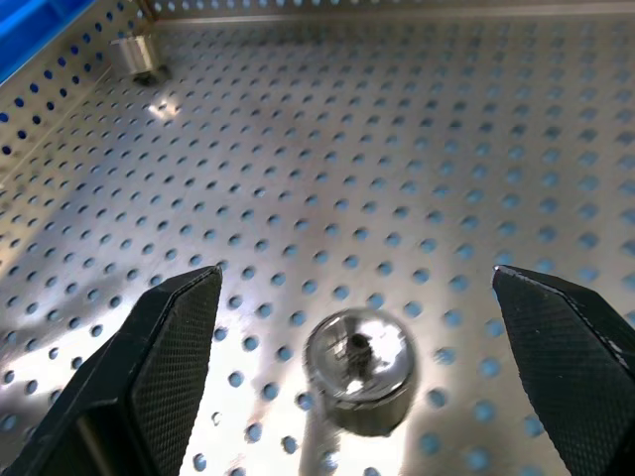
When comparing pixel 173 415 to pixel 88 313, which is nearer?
pixel 173 415

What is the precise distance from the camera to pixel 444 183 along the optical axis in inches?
7.72

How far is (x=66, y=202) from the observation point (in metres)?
0.243

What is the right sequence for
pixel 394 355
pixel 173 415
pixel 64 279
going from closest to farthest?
pixel 173 415
pixel 394 355
pixel 64 279

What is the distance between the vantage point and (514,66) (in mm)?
231

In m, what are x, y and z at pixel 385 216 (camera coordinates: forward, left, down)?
(0.193, -0.035, -0.011)

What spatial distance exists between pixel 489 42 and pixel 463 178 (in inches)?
4.52

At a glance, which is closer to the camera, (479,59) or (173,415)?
(173,415)

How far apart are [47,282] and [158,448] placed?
193 millimetres

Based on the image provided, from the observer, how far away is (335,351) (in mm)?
127

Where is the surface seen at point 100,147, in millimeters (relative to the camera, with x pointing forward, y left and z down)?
(267, 147, -64)

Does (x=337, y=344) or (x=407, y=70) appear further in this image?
(x=407, y=70)

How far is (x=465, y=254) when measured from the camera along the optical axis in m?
0.174

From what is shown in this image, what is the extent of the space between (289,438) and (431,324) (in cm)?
7.1

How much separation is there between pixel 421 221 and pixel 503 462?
0.334 feet

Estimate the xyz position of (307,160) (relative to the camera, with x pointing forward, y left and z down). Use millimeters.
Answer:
(224, 4, -45)

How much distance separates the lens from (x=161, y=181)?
23.6 centimetres

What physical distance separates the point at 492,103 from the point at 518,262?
10.1 centimetres

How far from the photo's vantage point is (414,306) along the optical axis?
165 millimetres

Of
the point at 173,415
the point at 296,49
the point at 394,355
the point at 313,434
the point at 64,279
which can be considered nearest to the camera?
the point at 173,415

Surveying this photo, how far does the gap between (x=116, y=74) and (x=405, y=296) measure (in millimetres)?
297

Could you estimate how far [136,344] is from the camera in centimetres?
6.4

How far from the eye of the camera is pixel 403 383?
118mm
